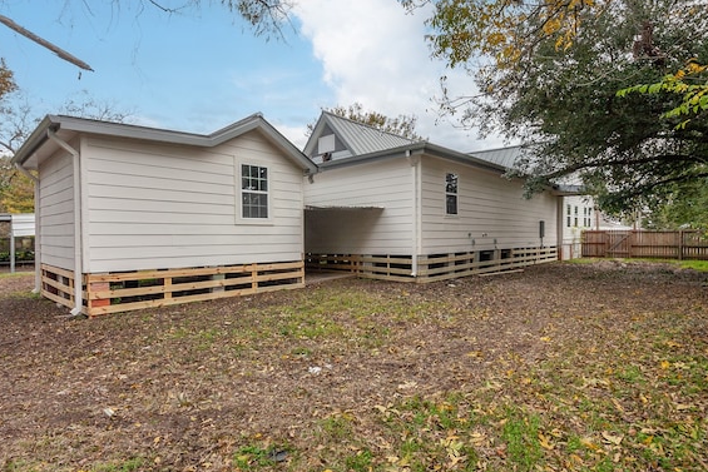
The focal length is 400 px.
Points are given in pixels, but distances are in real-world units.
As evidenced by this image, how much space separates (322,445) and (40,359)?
3.97 m

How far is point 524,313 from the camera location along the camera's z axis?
6762 mm

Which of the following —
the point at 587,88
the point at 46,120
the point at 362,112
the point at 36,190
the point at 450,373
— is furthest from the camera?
the point at 362,112

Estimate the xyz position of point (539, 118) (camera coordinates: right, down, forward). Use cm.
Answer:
(455, -288, 962)

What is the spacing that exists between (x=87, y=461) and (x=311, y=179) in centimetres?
976

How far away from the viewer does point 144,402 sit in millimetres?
3606

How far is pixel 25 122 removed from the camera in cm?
2163

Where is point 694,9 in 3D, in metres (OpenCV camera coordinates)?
(6.06, -4.03, 6.90)

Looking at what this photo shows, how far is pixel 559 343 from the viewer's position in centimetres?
499

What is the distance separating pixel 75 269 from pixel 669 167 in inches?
558

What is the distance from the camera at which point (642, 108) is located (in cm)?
809

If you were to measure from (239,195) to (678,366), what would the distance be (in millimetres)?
7681

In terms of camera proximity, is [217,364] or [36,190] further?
[36,190]

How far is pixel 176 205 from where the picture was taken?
765 centimetres

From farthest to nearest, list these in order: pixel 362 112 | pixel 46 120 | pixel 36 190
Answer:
pixel 362 112
pixel 36 190
pixel 46 120

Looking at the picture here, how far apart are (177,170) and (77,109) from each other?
19491 millimetres

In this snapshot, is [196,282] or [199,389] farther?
[196,282]

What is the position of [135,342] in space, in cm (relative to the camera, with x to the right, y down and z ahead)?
(-286, 141, 537)

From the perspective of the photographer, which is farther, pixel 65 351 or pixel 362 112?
pixel 362 112

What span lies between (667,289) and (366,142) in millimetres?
9922

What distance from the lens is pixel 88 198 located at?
6669 mm

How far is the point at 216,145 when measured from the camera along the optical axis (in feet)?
26.3

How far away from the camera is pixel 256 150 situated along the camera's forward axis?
879 centimetres
